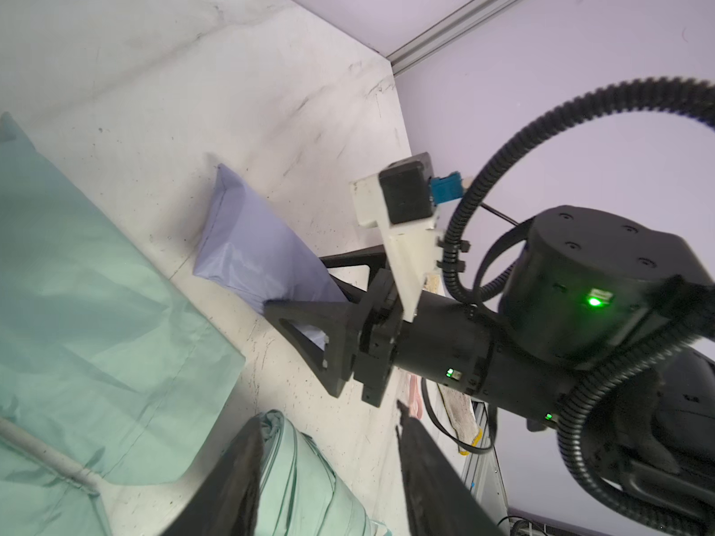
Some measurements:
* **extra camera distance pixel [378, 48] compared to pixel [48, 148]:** 42.3 cm
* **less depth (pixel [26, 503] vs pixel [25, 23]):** pixel [26, 503]
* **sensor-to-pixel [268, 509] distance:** 17.7 cm
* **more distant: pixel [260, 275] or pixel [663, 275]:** pixel [260, 275]
